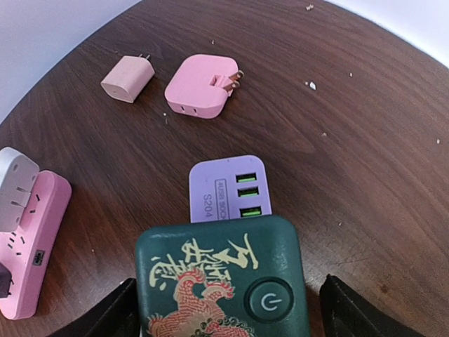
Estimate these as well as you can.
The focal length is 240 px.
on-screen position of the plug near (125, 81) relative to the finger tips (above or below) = Above
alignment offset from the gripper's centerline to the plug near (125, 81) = 10.3 cm left / 8.1 cm up
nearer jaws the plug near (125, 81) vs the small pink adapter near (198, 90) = The small pink adapter
